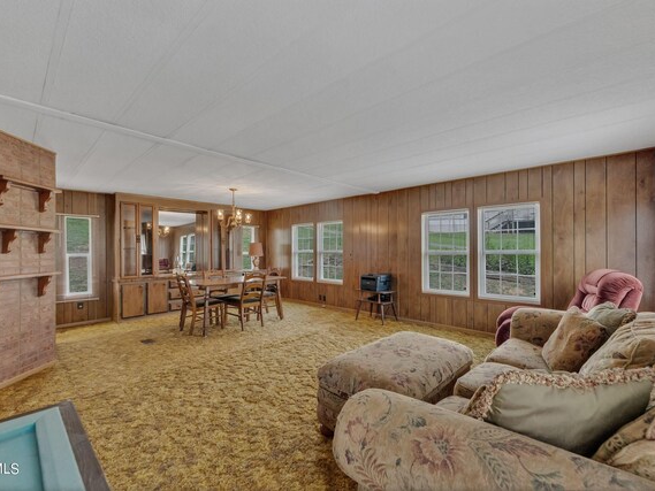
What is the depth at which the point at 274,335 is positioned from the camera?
472cm

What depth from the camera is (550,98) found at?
7.53 ft

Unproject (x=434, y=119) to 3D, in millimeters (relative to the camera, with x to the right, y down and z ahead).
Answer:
(885, -1046, 2660)

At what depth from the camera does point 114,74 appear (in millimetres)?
1961

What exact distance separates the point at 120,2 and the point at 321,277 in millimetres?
6136

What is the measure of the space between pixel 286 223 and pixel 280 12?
654 cm

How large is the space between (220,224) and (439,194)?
4.81 meters

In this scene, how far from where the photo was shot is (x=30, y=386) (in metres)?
2.98

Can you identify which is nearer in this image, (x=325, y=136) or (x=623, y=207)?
(x=325, y=136)

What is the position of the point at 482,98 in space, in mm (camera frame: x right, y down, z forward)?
(1109, -1051, 2297)

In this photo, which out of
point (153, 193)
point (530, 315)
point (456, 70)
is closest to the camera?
point (456, 70)

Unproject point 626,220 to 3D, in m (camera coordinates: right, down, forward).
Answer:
(3.39, -0.29, 3.65)

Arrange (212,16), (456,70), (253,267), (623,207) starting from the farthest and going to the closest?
(253,267) > (623,207) > (456,70) > (212,16)

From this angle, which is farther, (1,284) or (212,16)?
(1,284)

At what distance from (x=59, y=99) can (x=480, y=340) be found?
5095mm

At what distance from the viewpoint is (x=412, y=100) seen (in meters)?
2.34

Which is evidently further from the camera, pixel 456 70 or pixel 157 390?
pixel 157 390

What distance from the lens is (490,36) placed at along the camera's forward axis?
164 centimetres

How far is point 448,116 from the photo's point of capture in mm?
2613

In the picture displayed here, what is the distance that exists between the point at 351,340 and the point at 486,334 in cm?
197

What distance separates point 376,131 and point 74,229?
5575mm

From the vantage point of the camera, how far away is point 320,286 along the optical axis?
7175 millimetres

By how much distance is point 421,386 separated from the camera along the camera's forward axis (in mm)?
1984
